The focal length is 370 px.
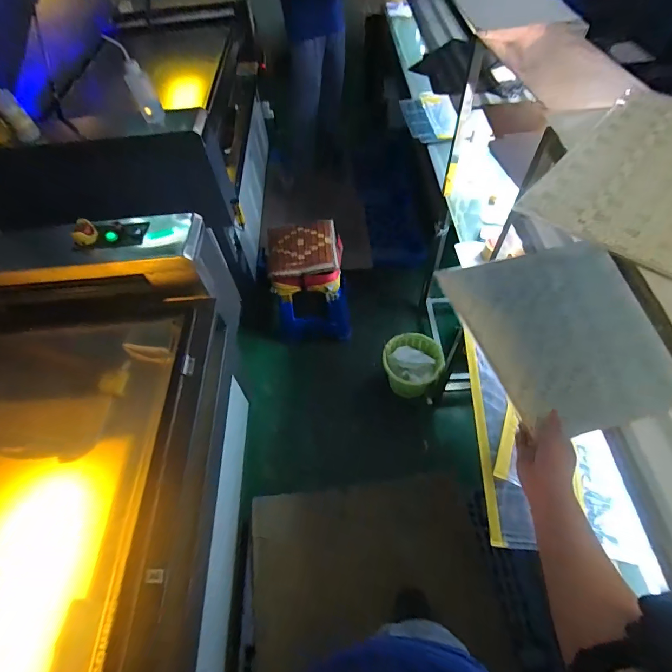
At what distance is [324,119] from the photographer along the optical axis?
2172mm

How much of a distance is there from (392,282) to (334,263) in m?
0.791

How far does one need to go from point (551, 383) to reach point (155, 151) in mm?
1358

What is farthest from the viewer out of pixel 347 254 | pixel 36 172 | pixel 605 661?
pixel 347 254

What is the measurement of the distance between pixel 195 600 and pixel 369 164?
2190 mm

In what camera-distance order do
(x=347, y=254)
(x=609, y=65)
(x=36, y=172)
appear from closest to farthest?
(x=609, y=65)
(x=36, y=172)
(x=347, y=254)

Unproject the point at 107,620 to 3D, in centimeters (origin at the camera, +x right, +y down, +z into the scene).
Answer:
(-36.6, 45.6, 59.3)

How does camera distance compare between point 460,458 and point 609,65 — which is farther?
point 460,458

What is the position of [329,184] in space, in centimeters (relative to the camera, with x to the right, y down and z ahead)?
(-3.8, -84.1, 205.9)

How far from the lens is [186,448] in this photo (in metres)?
0.762

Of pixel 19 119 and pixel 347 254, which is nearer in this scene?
pixel 19 119

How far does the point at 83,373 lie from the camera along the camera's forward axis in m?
1.342

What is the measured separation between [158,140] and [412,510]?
1.623 m

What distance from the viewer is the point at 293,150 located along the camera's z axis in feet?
6.950

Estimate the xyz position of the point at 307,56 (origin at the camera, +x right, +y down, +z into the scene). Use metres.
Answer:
(-0.145, -1.429, 1.889)

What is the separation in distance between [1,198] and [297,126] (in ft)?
4.593

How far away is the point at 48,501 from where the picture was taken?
33.37 inches

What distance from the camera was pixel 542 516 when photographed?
473 millimetres

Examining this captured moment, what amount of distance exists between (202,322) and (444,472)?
1.139 meters

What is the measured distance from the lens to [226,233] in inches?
60.52

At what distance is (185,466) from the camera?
76.2 centimetres

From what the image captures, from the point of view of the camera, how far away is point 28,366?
1.188 metres

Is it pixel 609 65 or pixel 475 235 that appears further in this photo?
pixel 475 235
